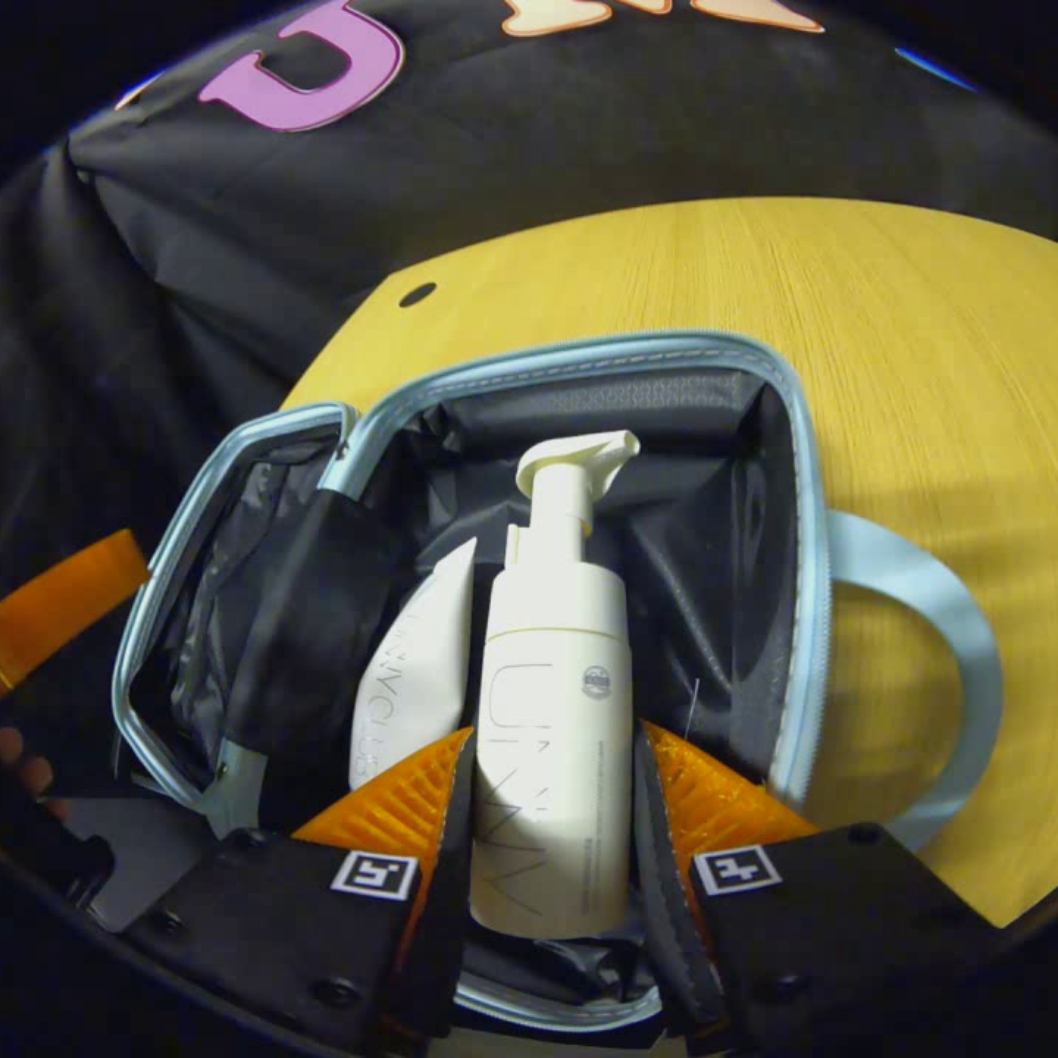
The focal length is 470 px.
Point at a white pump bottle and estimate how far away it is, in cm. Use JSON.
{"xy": [554, 706], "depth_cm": 11.6}
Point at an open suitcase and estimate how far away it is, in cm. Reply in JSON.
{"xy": [789, 485], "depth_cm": 13.7}
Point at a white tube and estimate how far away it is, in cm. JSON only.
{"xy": [415, 684], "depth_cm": 18.4}
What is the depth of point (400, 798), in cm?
9.4
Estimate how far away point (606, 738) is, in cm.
11.4
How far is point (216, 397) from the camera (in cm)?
63.8
